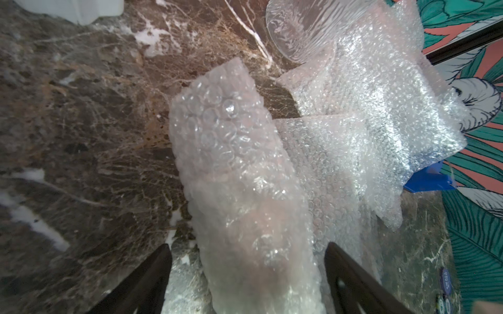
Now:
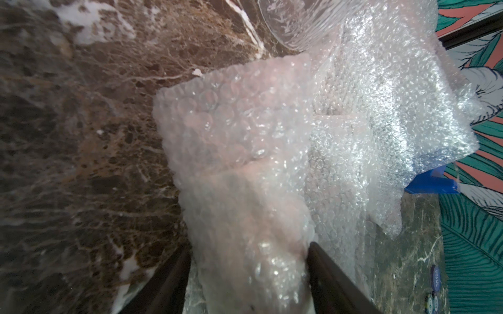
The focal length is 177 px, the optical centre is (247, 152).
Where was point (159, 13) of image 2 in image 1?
[197, 35]
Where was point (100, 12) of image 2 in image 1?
[160, 35]
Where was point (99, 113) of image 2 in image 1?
[158, 103]
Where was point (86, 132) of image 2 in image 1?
[150, 115]
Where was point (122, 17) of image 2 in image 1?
[173, 38]
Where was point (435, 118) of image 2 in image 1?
[423, 118]
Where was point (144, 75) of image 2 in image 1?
[187, 78]
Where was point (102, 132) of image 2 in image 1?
[160, 116]
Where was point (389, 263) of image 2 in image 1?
[393, 256]
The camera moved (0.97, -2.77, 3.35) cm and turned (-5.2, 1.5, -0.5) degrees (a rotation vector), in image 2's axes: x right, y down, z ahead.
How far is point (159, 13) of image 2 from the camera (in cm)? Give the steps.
Same point in image 1: (197, 35)
Lens distortion: small, but non-square pixels can throw off triangulation
Depth by eye ~ 11.7 cm
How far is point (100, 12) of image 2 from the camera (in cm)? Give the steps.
Same point in image 1: (160, 35)
Lens distortion: small, but non-square pixels can throw off triangulation
Depth by eye ~ 10.0 cm
